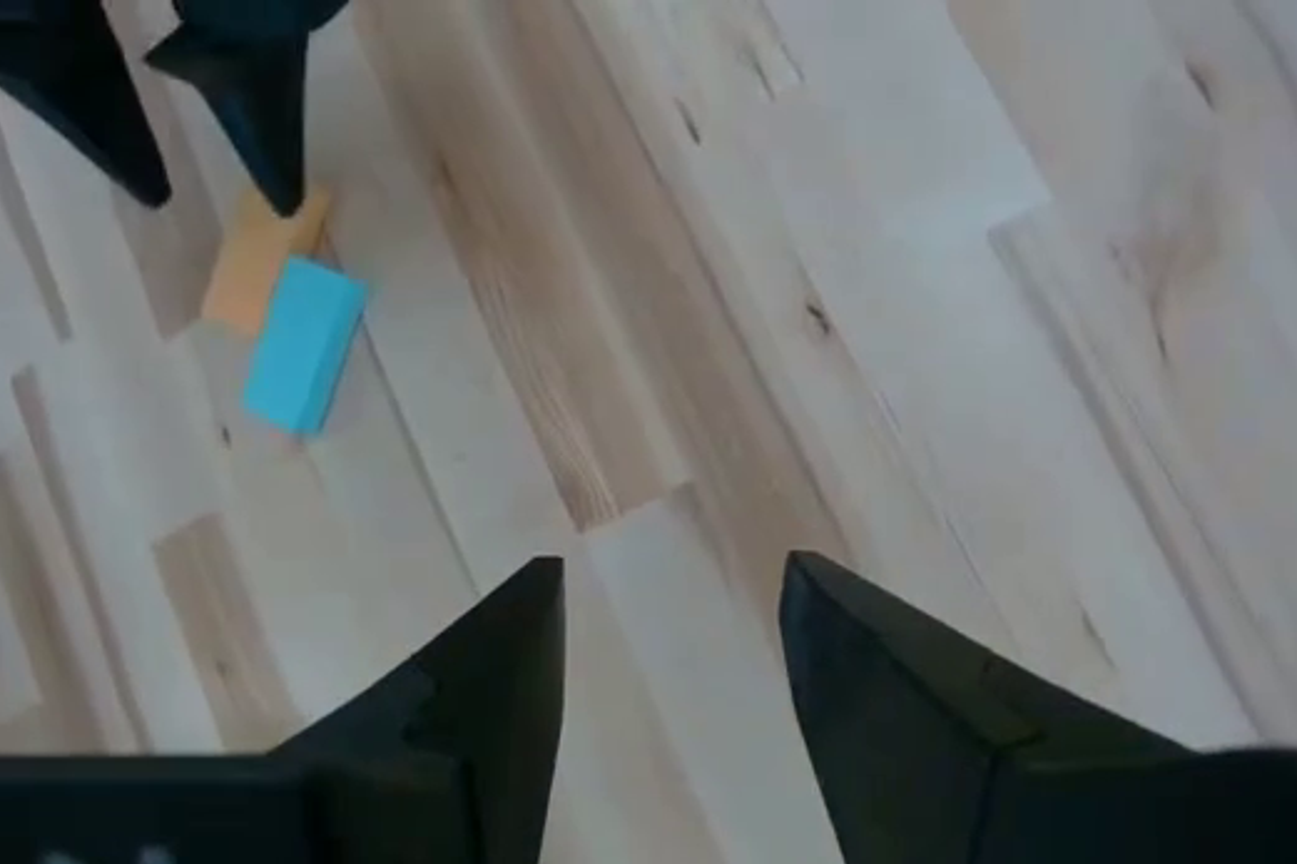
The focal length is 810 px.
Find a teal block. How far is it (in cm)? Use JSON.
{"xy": [319, 300], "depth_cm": 29.4}
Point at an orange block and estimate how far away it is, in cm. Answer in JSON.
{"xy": [270, 237], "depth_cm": 30.1}
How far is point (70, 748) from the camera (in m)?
0.351
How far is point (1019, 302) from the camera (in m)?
0.235
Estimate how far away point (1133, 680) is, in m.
0.225
